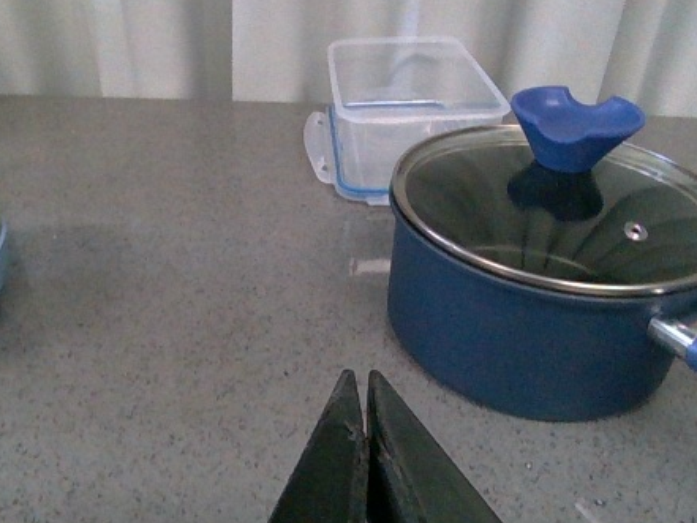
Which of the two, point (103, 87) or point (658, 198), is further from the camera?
Point (103, 87)
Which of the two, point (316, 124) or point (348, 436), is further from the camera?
Point (316, 124)
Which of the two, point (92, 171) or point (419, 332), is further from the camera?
Point (92, 171)
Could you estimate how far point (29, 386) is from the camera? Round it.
32 centimetres
